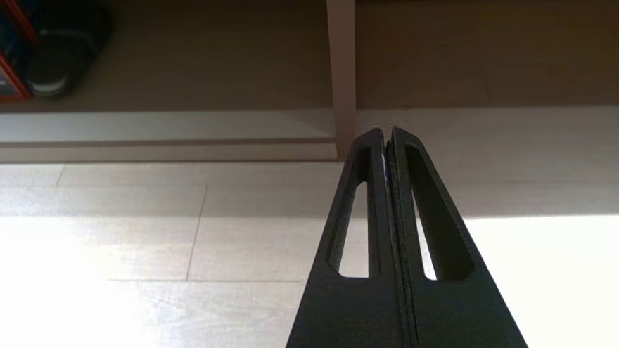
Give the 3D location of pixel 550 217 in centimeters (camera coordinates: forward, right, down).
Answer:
(80.0, 43.5, 7.8)

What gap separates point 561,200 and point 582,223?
5.4cm

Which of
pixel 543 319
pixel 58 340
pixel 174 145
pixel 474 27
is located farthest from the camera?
pixel 474 27

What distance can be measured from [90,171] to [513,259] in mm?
826

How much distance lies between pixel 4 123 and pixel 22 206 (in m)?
0.171

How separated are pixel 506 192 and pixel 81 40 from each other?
917 millimetres

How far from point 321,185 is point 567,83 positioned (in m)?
0.588

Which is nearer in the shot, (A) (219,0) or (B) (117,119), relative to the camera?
(B) (117,119)

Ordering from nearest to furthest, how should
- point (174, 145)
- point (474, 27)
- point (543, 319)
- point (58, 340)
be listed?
1. point (543, 319)
2. point (58, 340)
3. point (174, 145)
4. point (474, 27)

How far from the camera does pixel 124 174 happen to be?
0.946m

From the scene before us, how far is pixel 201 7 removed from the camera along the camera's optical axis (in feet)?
3.575

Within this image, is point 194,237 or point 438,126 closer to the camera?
point 194,237

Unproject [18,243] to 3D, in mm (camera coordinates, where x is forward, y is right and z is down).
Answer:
(883, -528, 126)

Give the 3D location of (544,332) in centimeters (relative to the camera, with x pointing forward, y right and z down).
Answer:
(70.1, 36.9, 24.9)

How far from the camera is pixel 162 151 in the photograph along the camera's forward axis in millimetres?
916

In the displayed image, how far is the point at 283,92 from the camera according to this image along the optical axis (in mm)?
922

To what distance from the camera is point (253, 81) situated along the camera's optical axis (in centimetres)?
94.4

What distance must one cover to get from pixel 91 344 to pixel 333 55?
1.954 feet

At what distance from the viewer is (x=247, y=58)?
98.5cm

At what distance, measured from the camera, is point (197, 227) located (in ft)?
2.832

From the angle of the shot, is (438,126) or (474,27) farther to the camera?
(474,27)

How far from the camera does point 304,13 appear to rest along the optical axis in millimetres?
1052

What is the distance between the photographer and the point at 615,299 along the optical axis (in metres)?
0.713
